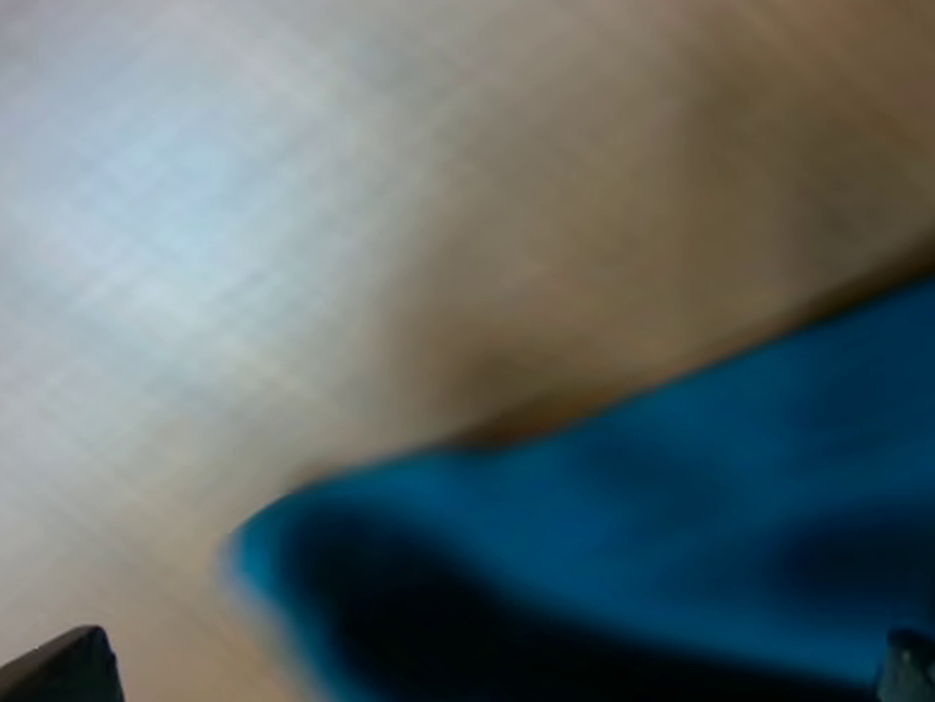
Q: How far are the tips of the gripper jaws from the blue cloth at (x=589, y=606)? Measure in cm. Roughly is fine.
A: 5
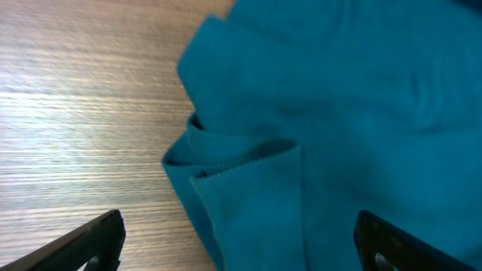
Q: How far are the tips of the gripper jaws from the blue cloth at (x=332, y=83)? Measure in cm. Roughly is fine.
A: 14
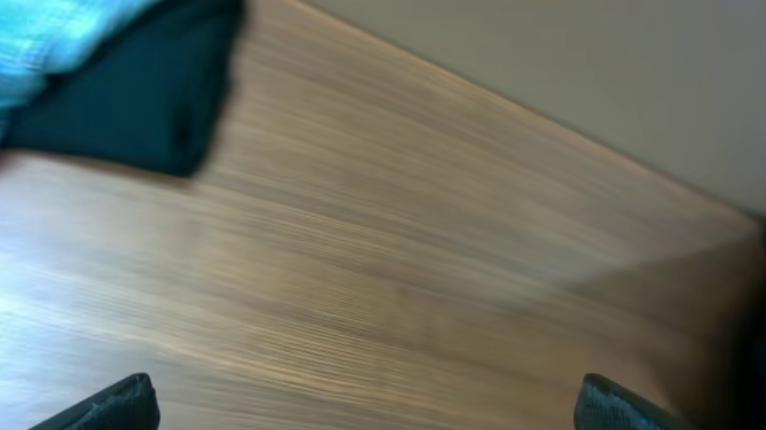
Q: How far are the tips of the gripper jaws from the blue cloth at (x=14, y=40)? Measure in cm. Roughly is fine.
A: 33
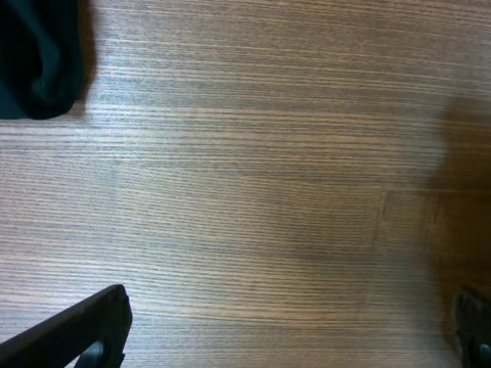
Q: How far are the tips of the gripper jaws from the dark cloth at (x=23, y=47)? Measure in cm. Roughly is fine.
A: 17
